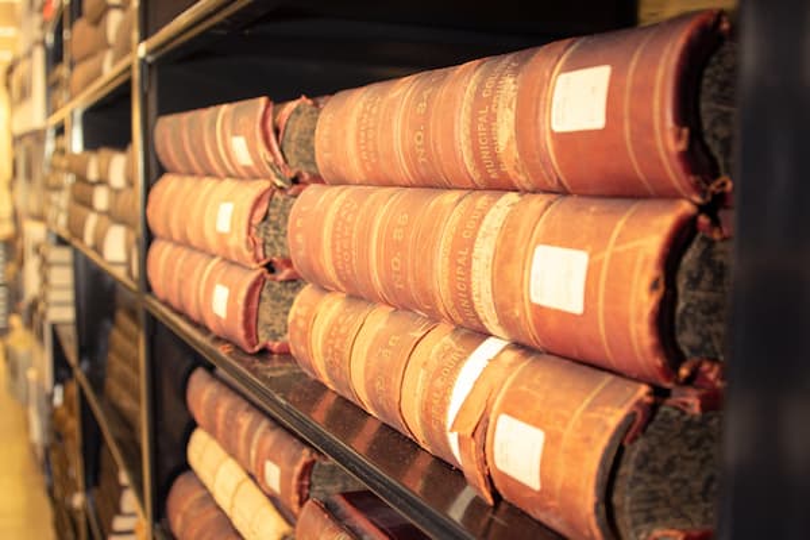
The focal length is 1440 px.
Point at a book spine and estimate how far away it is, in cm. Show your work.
Location: (537, 120)
Endpoints: (315, 145), (695, 100)
Apparent size = √((695 - 315)² + (145 - 100)²) = 383 px
Actual size ≈ 29.2 cm
Distance from the camera = focal length × actual size / apparent size = 1440 × 29.2 / 383 = 109.8 cm
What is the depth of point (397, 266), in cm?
135.3
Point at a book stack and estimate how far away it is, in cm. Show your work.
Location: (230, 216)
Endpoints: (222, 335), (238, 103)
Apparent size = √((238 - 222)² + (335 - 103)²) = 233 px
Actual size ≈ 29.7 cm
Distance from the camera = focal length × actual size / apparent size = 1440 × 29.7 / 233 = 183.6 cm
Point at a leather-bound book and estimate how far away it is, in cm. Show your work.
Location: (515, 266)
Endpoints: (288, 226), (721, 299)
Apparent size = √((721 - 288)² + (299 - 226)²) = 439 px
Actual size ≈ 34.5 cm
Distance from the camera = focal length × actual size / apparent size = 1440 × 34.5 / 439 = 113.2 cm
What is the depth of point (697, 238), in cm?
100.1
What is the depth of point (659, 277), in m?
0.994
